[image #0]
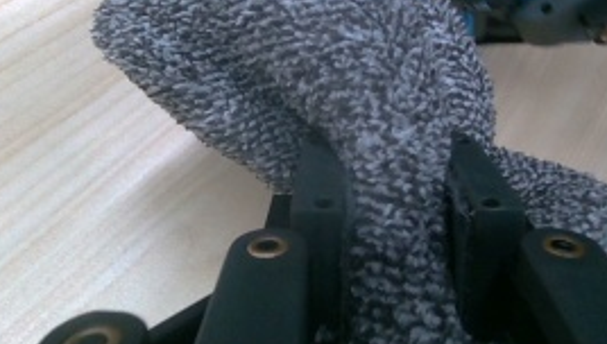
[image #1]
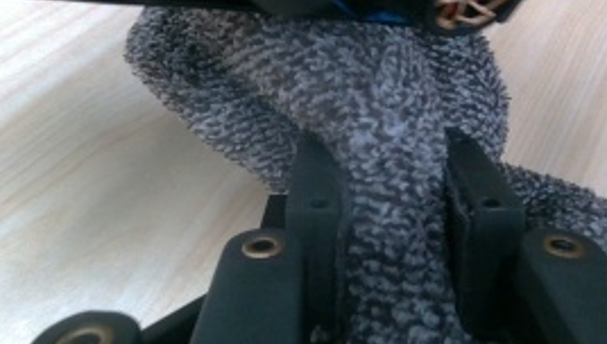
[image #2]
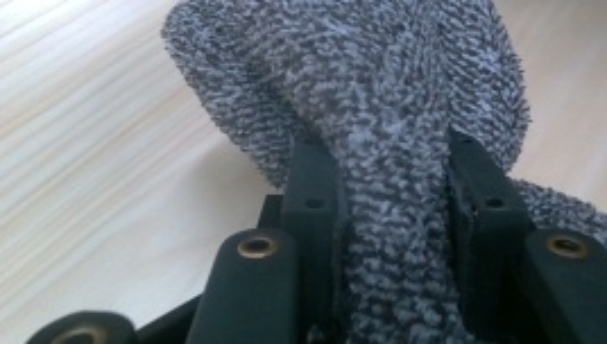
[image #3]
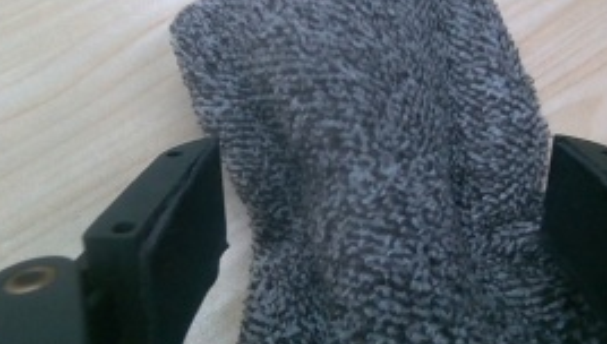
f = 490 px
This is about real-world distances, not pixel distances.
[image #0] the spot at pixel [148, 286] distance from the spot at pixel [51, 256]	3.1 cm
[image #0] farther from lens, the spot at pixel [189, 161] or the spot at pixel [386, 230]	the spot at pixel [189, 161]
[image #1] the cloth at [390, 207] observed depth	8.0 cm
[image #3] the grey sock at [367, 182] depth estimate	8.4 cm
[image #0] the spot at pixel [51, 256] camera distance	16.2 cm
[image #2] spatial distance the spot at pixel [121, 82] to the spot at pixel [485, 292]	16.6 cm
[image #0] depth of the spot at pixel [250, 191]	18.2 cm
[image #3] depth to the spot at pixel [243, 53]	10.2 cm
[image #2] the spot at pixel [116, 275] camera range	16.5 cm
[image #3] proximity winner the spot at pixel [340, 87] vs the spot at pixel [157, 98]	the spot at pixel [340, 87]
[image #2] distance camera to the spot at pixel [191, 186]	17.9 cm
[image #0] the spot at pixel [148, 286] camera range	16.4 cm
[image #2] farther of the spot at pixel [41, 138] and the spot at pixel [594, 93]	the spot at pixel [594, 93]
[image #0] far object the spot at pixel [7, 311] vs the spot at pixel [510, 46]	the spot at pixel [510, 46]
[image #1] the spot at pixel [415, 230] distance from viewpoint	7.9 cm
